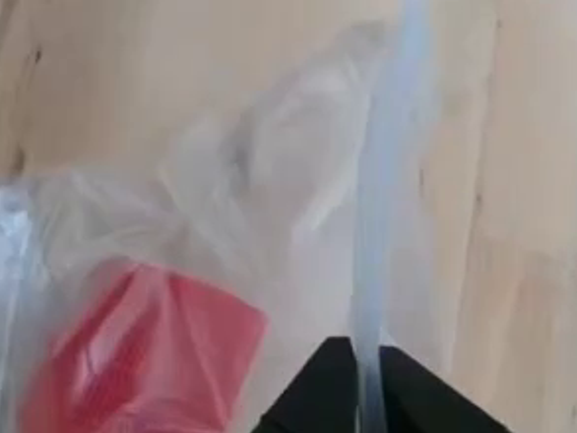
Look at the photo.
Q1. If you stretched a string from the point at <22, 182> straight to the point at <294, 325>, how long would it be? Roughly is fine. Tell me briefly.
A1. Around 0.10 metres.

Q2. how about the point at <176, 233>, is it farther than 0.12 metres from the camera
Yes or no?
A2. Yes.

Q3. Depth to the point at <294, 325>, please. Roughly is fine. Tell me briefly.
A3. Its depth is about 0.21 metres.

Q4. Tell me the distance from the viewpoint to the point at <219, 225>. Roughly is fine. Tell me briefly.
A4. That's 0.21 metres.

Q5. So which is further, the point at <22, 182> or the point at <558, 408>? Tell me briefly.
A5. The point at <558, 408> sits farther back.

